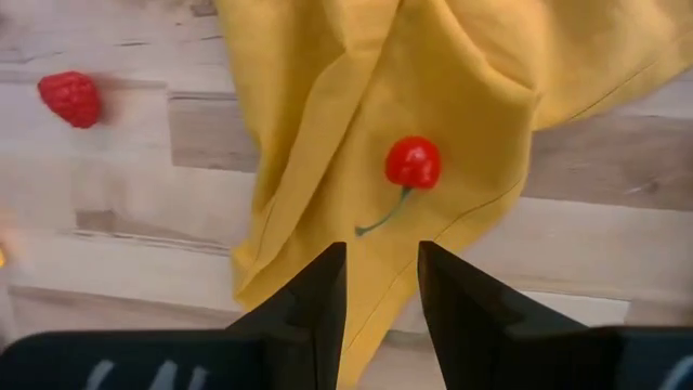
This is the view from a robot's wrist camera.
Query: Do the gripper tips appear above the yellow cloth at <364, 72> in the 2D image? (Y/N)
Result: N.
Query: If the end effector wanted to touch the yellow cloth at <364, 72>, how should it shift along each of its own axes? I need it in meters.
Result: Shift 0.006 meters to the left, 0.053 meters up and 0.057 meters forward.
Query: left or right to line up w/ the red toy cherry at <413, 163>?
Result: Right, no doubt.
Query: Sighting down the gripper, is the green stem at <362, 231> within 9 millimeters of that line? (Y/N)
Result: N
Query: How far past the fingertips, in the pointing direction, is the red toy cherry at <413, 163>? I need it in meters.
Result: Estimated 0.059 meters.
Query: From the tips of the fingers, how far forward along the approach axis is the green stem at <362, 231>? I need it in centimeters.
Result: 5.9 centimeters in the pointing direction.
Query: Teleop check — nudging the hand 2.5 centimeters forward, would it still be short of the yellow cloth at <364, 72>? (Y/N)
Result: Y
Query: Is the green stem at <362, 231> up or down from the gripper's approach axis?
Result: In the gripper's frame, the vertical direction toward the green stem at <362, 231> is down.
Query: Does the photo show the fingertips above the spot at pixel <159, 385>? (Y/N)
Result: Y.
